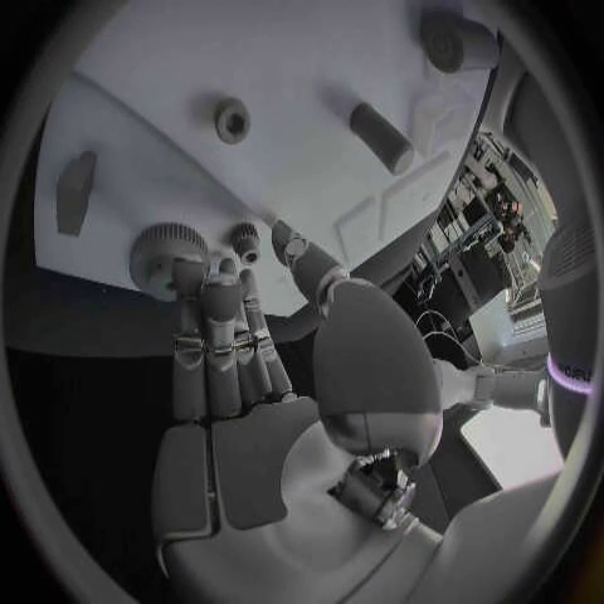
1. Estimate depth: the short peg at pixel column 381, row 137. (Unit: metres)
0.059m
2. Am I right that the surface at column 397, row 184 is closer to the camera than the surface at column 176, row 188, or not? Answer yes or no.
no
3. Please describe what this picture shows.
A wide-angle view shows a grey robotic hand reaching toward a pale work surface on which several grey parts, including toothed and cylindrical ones, are spread out.
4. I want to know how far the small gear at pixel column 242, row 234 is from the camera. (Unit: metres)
0.118m
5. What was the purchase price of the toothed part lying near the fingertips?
The photo does not reveal what that part cost.
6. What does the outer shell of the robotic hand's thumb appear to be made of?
Most likely grey plastic
